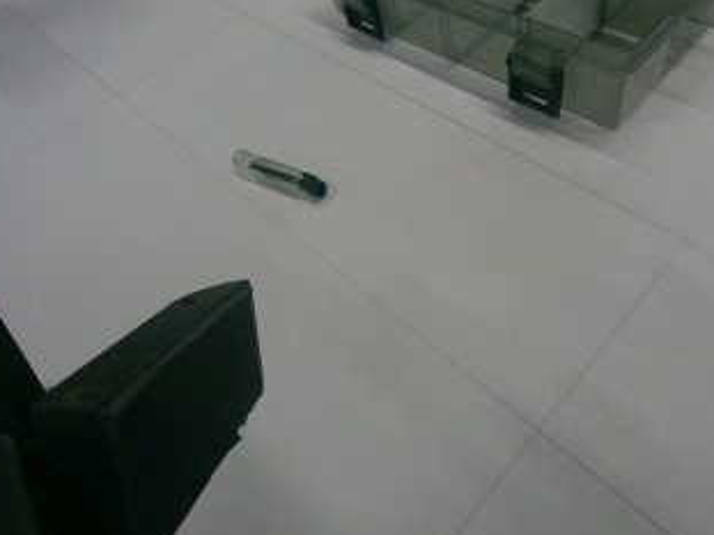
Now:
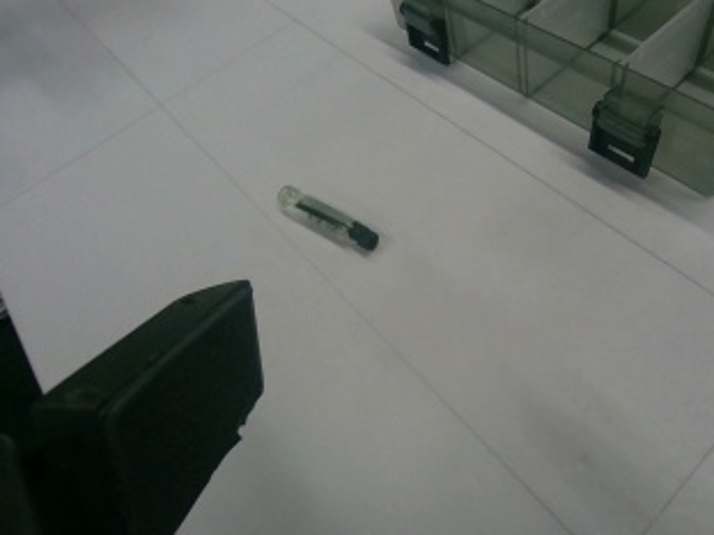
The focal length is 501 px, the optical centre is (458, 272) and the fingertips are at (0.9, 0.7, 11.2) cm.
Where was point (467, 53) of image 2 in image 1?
[401, 30]
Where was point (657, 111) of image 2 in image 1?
[558, 54]
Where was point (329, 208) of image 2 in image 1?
[279, 164]
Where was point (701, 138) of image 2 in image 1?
[595, 73]
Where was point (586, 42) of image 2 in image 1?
[508, 8]
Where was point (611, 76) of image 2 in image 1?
[519, 29]
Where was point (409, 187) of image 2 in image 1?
[354, 143]
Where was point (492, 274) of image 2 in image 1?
[431, 207]
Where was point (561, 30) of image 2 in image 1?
[481, 1]
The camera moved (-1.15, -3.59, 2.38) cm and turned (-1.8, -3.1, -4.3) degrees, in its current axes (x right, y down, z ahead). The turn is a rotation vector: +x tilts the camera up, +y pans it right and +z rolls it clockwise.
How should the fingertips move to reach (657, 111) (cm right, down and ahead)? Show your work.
Match in image 1: (558, 54)
Lens distortion: small
Corrected for the turn = (558, 54) rotated by (1.8, 3.1, 4.3) degrees = (605, 41)
Disparity in y = 41 - 111 = -70 px
Pixels from centre = 41 - 272 = -231 px
Depth = (focal length · move down - pixels from centre · move ahead) / disparity = (501 · (-3.59) - (-231) · 2.38) / (-70) = (-1798.59 - (-549.78)) / (-70) = -1248.81 / (-70) = 17.8 cm
Right of the camera = (x - centre x) · depth / focal length = (657 - 458) · 17.8 / 501 = 7.1 cm
Down from the camera = (y - centre y) · depth / focal length = (111 - 272) · 17.8 / 501 = -5.7 cm
From the fingertips = (right, down, depth) - fingertips = (7.1, -5.7, 17.8) - (0.9, 0.7, 11.2) = (6.2, -6.4, 6.6) cm
Between the fingers? no
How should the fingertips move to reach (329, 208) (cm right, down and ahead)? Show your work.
Match in image 1: (279, 164)
Lens distortion: small
Corrected for the turn = (279, 164) rotated by (1.8, 3.1, 4.3) degrees = (317, 137)
Disparity in y = 137 - 208 = -71 px
Pixels from centre = 137 - 272 = -135 px
Depth = (focal length · move down - pixels from centre · move ahead) / disparity = (501 · (-3.59) - (-135) · 2.38) / (-71) = (-1798.59 - (-321.3)) / (-71) = -1477.29 / (-71) = 20.8 cm
Right of the camera = (x - centre x) · depth / focal length = (329 - 458) · 20.8 / 501 = -5.4 cm
Down from the camera = (y - centre y) · depth / focal length = (208 - 272) · 20.8 / 501 = -2.7 cm
From the fingertips = (right, down, depth) - fingertips = (-5.4, -2.7, 20.8) - (0.9, 0.7, 11.2) = (-6.3, -3.4, 9.6) cm
Between the fingers? no
